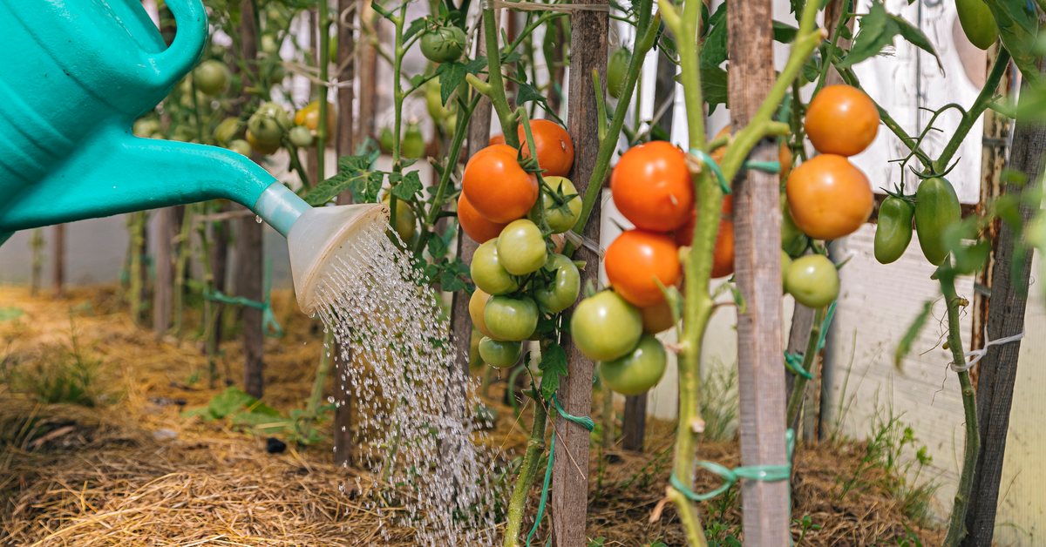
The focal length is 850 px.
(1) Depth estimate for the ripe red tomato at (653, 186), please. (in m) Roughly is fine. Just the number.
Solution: 0.56
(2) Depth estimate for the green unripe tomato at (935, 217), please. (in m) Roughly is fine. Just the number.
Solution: 0.69
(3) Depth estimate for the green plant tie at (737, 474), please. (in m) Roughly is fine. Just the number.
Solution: 0.56
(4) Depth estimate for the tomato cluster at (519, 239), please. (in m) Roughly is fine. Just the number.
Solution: 0.63
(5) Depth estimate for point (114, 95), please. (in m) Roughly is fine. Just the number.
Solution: 0.76
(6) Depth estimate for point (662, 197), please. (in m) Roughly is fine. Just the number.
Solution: 0.56
